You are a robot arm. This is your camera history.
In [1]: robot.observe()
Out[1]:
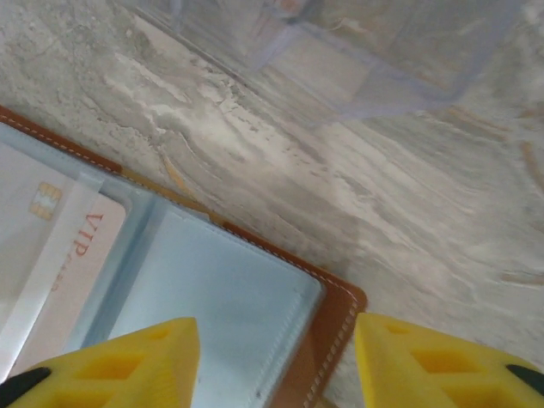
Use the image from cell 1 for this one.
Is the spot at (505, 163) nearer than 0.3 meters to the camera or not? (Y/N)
Y
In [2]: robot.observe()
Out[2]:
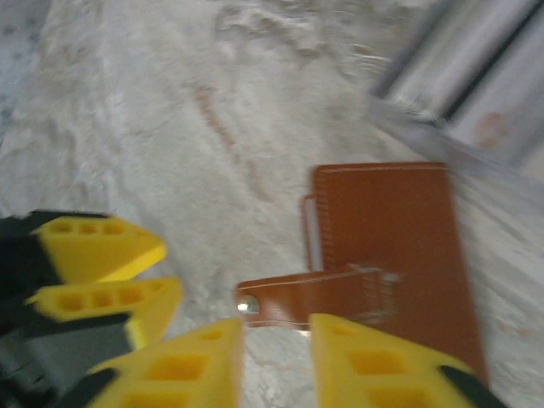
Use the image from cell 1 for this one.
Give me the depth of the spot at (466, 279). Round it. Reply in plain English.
The depth is 0.12 meters.
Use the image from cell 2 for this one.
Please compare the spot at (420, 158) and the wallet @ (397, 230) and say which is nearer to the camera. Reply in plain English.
The wallet @ (397, 230), it seems.
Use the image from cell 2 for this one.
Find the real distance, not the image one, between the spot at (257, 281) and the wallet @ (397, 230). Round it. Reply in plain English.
It comes to 0.06 meters.
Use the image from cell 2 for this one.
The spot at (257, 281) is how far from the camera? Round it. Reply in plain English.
I'd estimate 0.15 meters.
